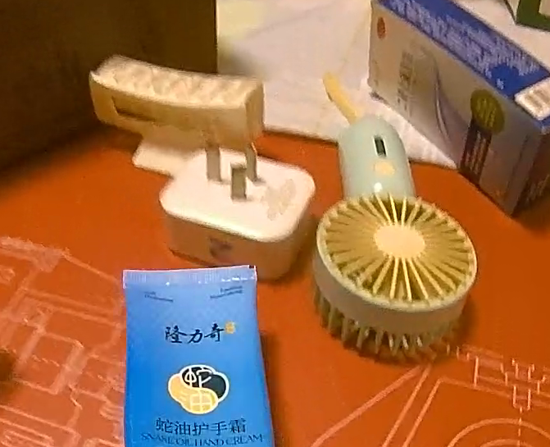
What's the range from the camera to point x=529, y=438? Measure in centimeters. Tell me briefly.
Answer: 20.9 cm, roughly.
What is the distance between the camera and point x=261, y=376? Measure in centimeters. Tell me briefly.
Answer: Depth: 15.7 cm.
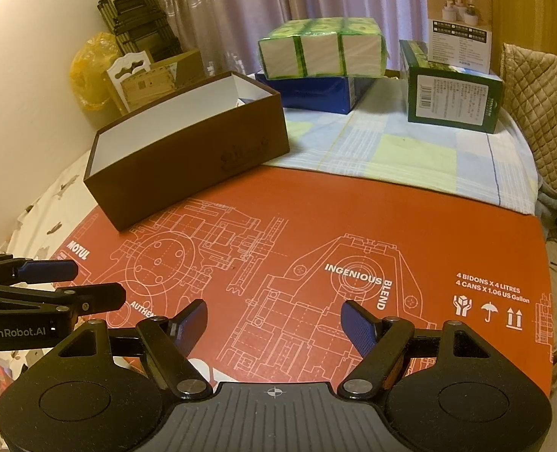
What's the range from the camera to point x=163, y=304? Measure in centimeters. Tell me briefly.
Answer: 32.1 cm, roughly.
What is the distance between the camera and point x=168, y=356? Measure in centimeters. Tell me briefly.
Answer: Depth: 6.7 cm.
